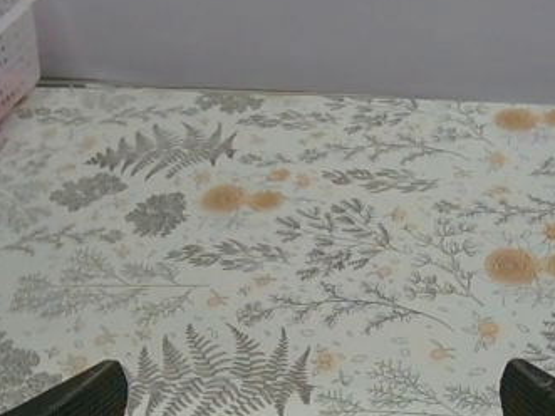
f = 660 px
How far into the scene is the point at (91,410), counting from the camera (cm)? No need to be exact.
13
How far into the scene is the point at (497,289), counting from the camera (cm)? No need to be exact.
47
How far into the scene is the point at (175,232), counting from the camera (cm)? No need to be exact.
58
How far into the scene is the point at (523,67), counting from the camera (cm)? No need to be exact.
67
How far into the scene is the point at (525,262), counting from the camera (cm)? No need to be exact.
49
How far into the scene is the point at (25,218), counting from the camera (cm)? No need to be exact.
63
